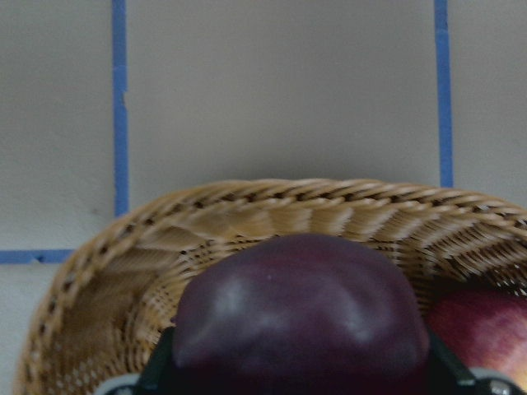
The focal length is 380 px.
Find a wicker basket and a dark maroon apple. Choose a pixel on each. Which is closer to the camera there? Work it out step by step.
Wicker basket: pixel (112, 296), depth ~ 23.4 cm
Dark maroon apple: pixel (300, 313), depth ~ 15.9 cm
Comparison: 15.9 < 23.4
Closer to the camera: dark maroon apple
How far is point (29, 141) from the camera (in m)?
0.268
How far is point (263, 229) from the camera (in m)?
0.246
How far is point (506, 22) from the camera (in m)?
0.281
